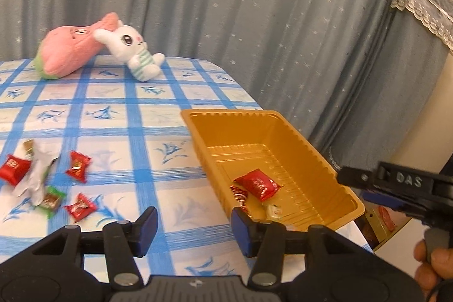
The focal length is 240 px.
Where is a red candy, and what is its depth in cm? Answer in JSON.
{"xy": [255, 181], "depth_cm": 33.7}
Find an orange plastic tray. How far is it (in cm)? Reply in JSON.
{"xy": [234, 143], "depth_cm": 43.8}
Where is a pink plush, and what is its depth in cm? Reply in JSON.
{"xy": [67, 47], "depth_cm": 45.1}
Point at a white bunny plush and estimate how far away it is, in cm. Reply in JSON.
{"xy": [125, 43], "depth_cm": 47.9}
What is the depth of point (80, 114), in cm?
41.2
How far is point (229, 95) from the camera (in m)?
0.609
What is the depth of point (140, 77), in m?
0.547
